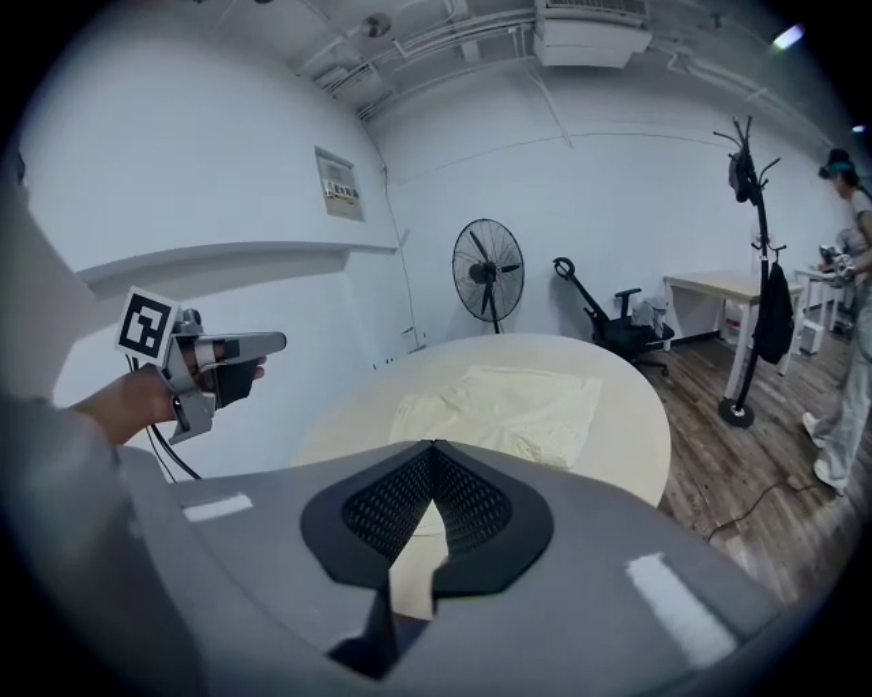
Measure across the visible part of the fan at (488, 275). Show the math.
True size ≈ 76.0 cm
Edge pixels: (488, 219), (488, 320)
Size in the image = 320 - 219 = 101 px
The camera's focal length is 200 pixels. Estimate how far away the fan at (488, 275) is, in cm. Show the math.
Depth = focal length · true size / size in the image = 200 · 76.0 / 101 = 150.5 cm
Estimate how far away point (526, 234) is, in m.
1.595
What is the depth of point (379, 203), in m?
1.642
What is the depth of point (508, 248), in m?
1.525
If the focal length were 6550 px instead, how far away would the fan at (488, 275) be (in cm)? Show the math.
Depth = focal length · true size / size in the image = 6550 · 76.0 / 101 = 4928.7 cm
